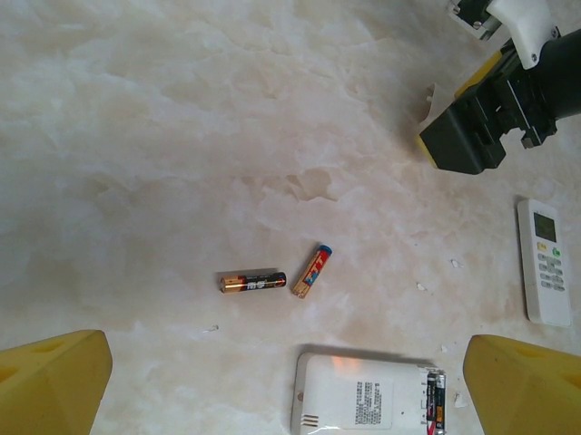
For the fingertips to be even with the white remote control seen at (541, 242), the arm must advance 25 centimeters.
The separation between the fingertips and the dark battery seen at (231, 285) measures 13 centimeters.
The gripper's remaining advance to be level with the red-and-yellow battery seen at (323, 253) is 15 centimeters.
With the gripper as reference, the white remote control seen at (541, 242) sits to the right.
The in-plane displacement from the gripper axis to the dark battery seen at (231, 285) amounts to 3 centimeters left and 6 centimeters down.
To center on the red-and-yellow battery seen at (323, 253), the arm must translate right.
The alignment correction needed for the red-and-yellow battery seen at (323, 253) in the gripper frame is 3 centimeters right and 6 centimeters down.
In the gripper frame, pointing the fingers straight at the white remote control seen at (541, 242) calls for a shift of 27 centimeters right and 11 centimeters down.
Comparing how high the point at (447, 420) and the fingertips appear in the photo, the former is lower.
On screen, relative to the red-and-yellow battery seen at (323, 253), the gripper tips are lower.
